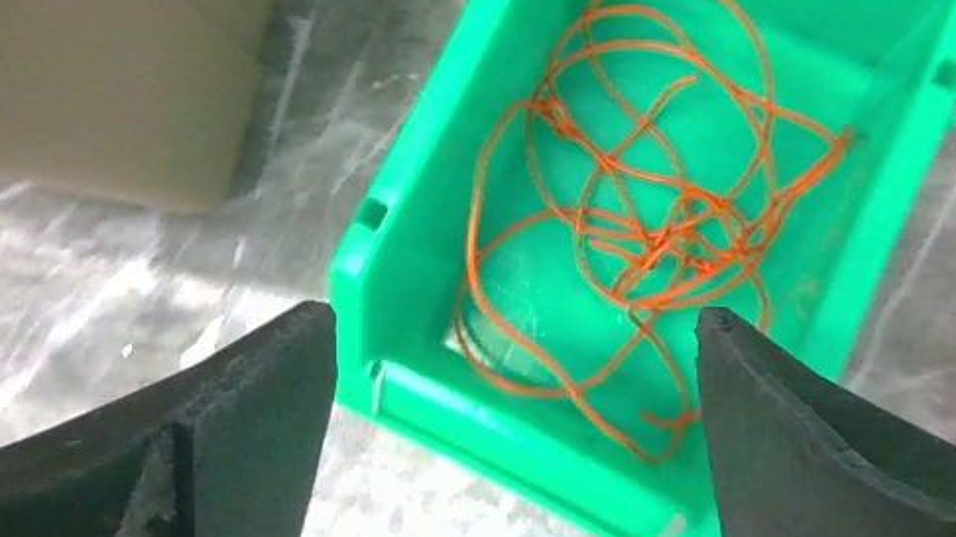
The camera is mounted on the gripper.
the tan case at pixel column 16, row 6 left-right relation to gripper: left
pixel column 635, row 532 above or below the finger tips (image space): below
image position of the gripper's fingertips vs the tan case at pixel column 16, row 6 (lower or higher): lower
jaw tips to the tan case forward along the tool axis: 55 mm
